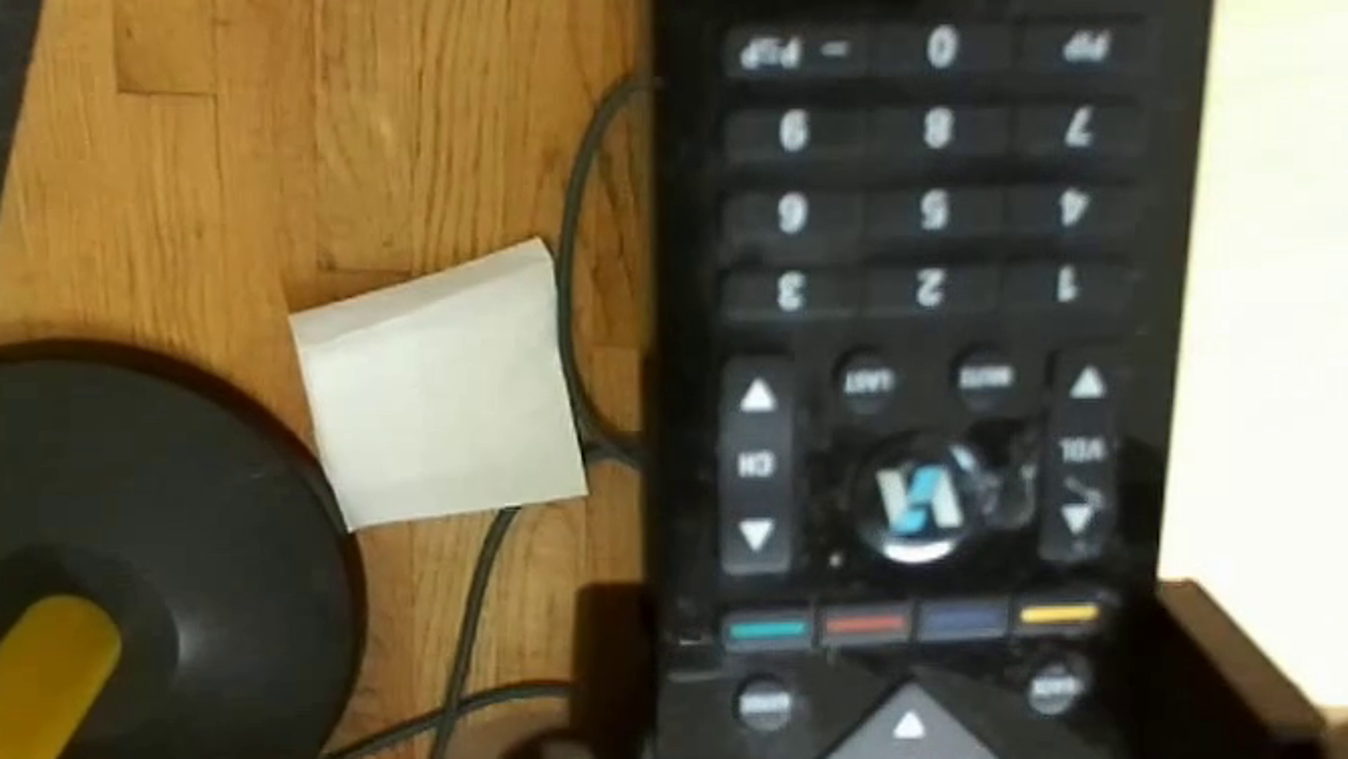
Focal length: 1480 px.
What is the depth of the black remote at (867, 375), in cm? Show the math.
Actual span ≈ 5.4 cm
Edges: (655, 375), (1174, 376)
Span in the image = sqrt((1174 - 655)^2 + (376 - 375)^2) = 519 px
Distance from the camera = focal length * actual span / span in the image = 1480 * 5.4 / 519 = 15.4 cm
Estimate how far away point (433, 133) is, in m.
0.893
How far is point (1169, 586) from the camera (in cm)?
15.8
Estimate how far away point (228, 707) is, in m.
0.959
